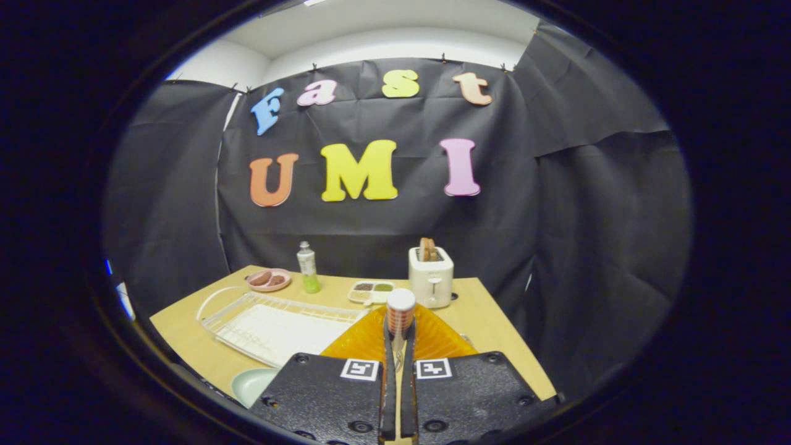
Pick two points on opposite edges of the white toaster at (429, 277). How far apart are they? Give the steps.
Physical size ≈ 12.8 cm
Endpoints: (408, 278), (452, 276)
Apparent size = √((452 - 408)² + (278 - 276)²) = 44 px
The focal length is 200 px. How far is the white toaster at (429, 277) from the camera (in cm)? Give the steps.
Distance = focal length · physical size / apparent size = 200 · 12.8 / 44 = 58.2 cm
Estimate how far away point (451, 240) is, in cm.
81.7
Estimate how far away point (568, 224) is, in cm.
53.9
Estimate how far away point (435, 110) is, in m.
0.711
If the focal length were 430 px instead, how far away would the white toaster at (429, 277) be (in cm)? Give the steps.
Distance = focal length · physical size / apparent size = 430 · 12.8 / 44 = 125.1 cm
